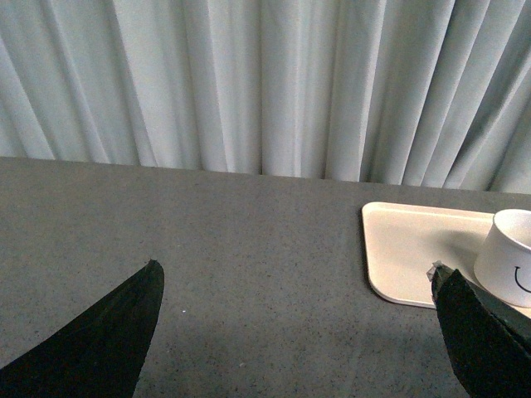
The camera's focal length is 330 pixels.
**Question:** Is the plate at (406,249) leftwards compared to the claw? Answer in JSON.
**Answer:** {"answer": false}

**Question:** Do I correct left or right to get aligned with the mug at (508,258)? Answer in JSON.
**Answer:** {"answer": "right"}

